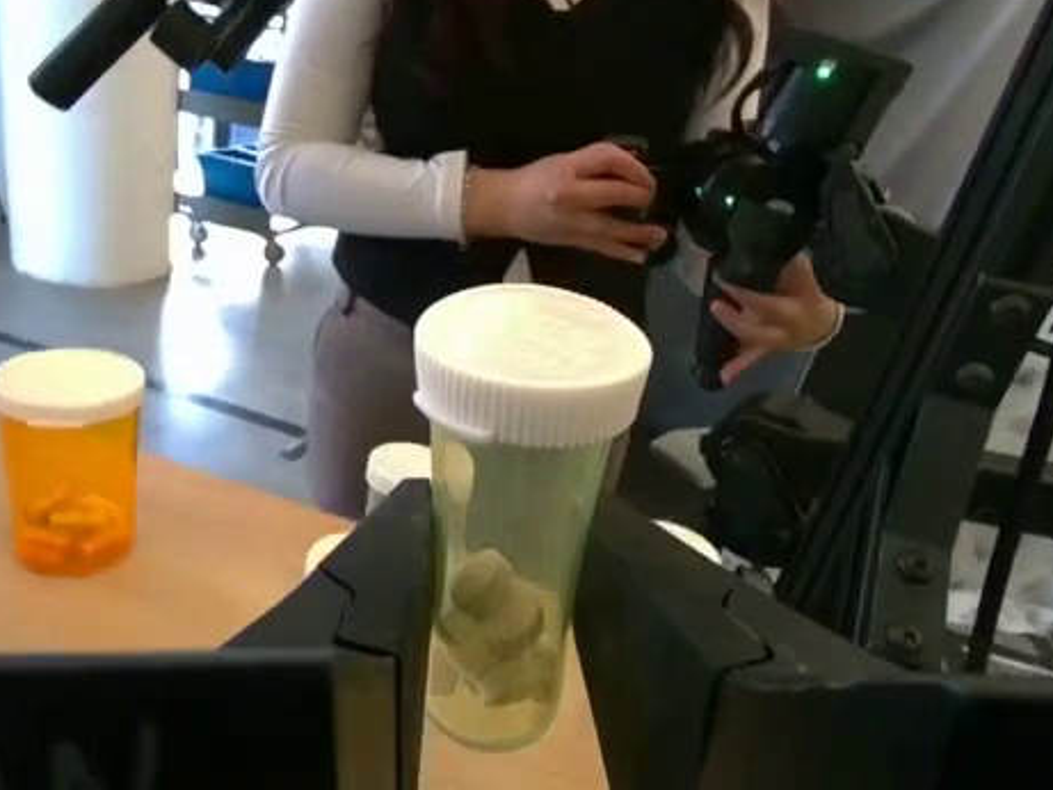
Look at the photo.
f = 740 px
width (the white cap seen at 533,359): 26 mm
sensor-to-white cap seen at 533,359 distance: 83 mm
